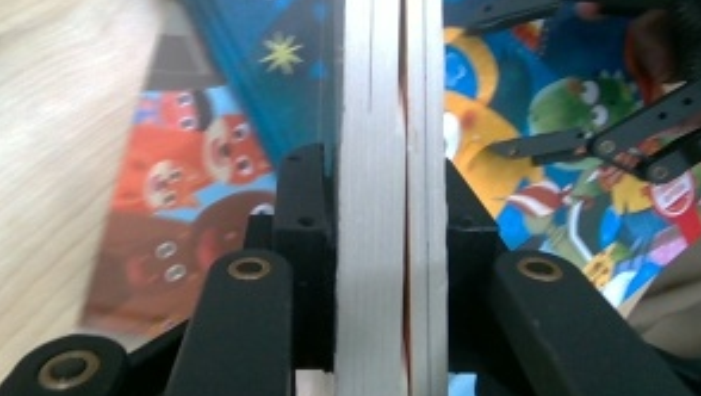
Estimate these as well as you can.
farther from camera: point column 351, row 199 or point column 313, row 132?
Point column 313, row 132 is further away.

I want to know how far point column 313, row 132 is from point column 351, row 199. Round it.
15 cm

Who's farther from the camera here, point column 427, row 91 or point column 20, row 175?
Point column 20, row 175, I'd say.

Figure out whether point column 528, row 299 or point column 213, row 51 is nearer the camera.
Looks like point column 528, row 299.

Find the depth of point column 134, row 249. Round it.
20 cm or so.

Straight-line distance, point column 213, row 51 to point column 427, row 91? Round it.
I get 16 cm.

